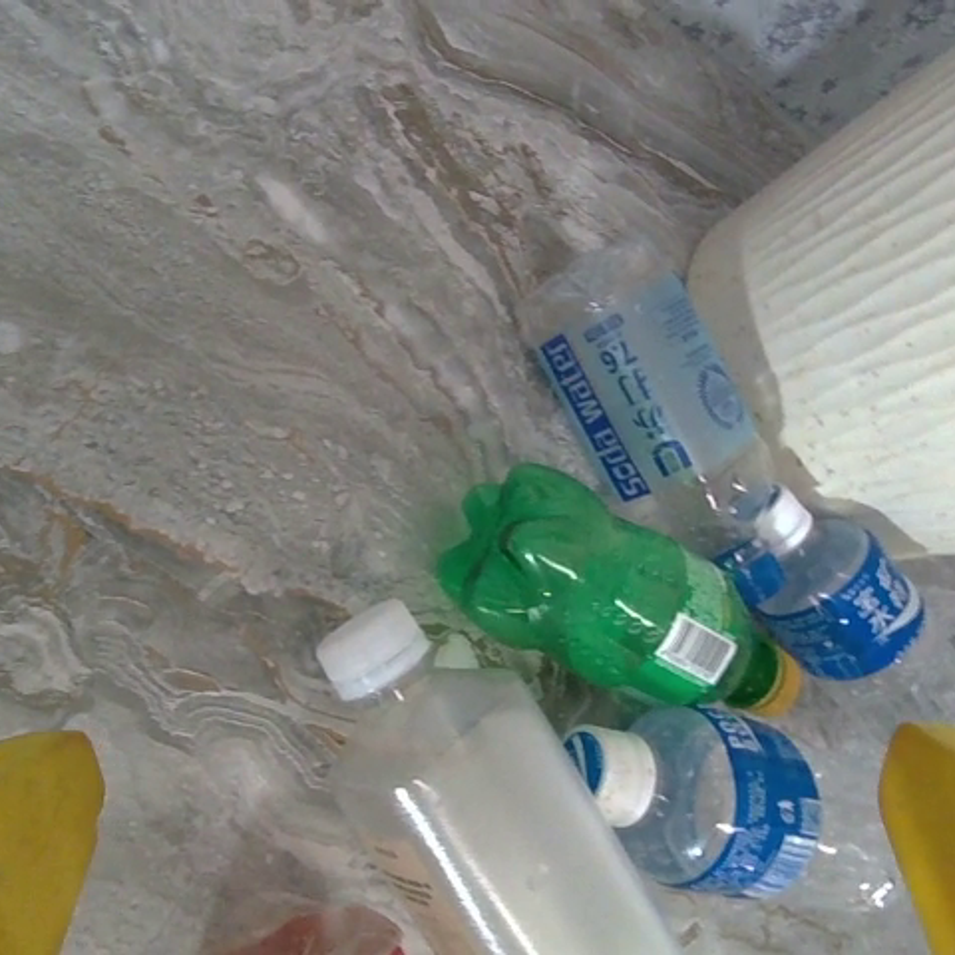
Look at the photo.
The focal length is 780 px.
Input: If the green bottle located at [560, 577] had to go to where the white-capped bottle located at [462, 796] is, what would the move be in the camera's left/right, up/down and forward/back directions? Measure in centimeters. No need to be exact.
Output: left 3; down 5; back 4
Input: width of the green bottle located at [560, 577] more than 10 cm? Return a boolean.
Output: false
